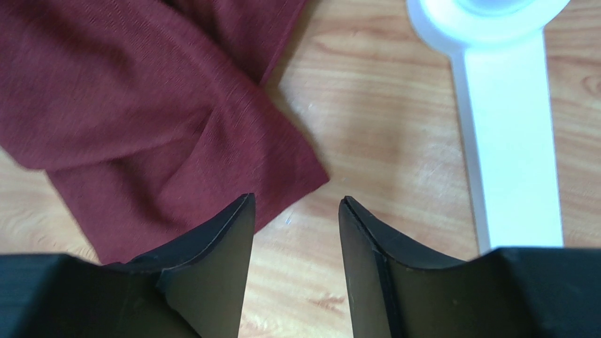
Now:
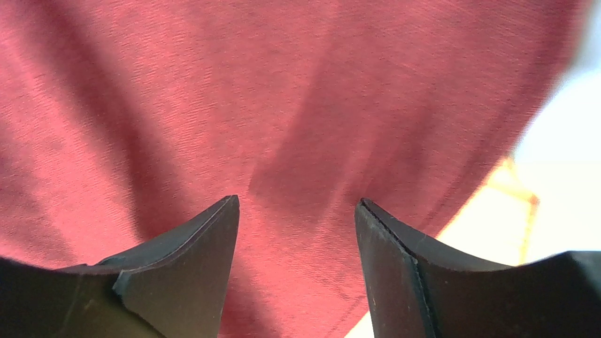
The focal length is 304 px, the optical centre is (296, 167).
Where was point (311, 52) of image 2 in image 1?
out of view
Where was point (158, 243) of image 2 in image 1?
on the gripper
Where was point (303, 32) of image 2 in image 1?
out of view
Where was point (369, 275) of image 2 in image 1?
on the gripper
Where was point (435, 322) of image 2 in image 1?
on the gripper
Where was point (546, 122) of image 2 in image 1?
out of view
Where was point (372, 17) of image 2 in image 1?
out of view
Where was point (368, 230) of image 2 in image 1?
on the gripper
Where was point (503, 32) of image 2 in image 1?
out of view
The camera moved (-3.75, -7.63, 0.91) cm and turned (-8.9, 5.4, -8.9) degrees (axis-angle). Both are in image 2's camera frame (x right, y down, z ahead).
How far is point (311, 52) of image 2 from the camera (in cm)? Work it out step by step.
Same point in image 1: out of view, so can't triangulate
Depth by eye ≈ 13.4 cm
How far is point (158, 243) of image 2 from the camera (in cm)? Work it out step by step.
Same point in image 1: it moves with the camera, so can't triangulate
Depth by eye ≈ 8.8 cm
